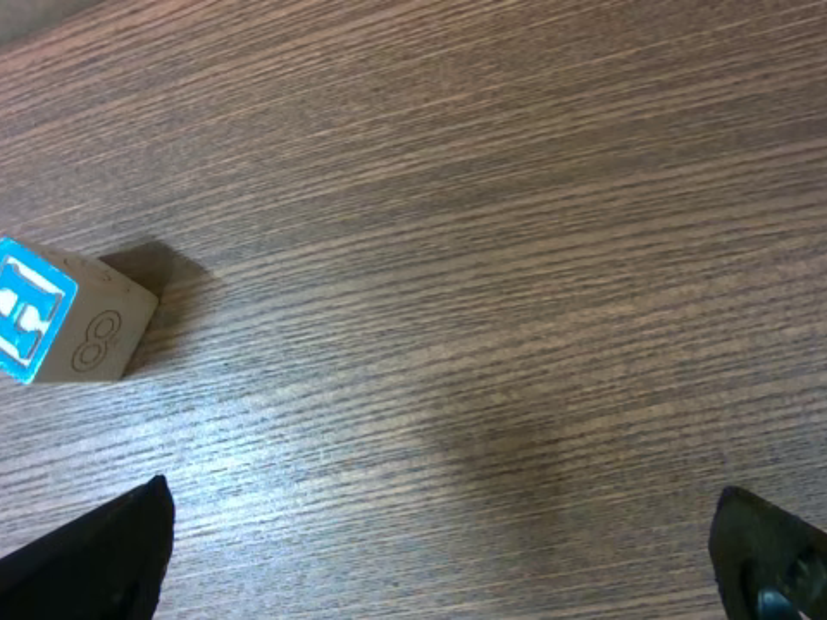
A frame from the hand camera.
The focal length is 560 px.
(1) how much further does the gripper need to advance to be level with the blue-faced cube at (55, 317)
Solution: 5.5 centimeters
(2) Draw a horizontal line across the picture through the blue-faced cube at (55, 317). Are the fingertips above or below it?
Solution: Below
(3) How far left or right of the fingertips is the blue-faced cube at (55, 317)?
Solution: Left 9.9 centimeters
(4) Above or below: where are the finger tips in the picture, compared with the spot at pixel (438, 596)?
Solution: Above
